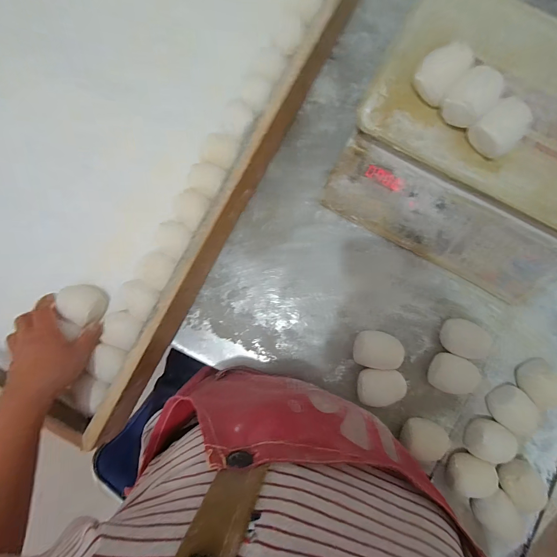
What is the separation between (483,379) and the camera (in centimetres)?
43.9

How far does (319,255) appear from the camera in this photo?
47.9 cm

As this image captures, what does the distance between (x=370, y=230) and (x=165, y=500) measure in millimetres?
407

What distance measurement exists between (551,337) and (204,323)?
1.710 feet

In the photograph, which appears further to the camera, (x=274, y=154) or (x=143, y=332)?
(x=274, y=154)

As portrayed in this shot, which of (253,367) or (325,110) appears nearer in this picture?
(253,367)

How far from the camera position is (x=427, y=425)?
423 millimetres

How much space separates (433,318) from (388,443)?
0.194 m

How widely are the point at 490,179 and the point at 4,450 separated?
2.005 feet

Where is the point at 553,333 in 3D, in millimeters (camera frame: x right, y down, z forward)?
(411, 82, 446)

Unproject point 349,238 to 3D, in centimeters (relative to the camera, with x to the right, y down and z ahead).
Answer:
(10.7, -5.8, 47.5)

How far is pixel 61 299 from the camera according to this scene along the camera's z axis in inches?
18.32

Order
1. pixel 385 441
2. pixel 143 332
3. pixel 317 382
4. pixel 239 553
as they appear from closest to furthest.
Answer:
pixel 239 553
pixel 385 441
pixel 143 332
pixel 317 382

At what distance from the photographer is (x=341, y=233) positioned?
1.568 ft

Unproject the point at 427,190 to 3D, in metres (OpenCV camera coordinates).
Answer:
(0.195, -0.113, 0.415)

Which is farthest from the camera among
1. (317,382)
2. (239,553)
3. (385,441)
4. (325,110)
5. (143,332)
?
(325,110)

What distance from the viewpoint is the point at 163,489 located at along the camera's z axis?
0.730 feet

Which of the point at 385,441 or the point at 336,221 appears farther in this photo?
the point at 336,221

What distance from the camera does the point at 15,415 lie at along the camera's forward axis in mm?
342

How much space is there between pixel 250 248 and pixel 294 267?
2.87 inches

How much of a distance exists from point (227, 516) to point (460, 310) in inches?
16.39

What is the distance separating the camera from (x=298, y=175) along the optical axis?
1.638 ft

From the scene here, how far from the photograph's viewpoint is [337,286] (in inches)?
18.51
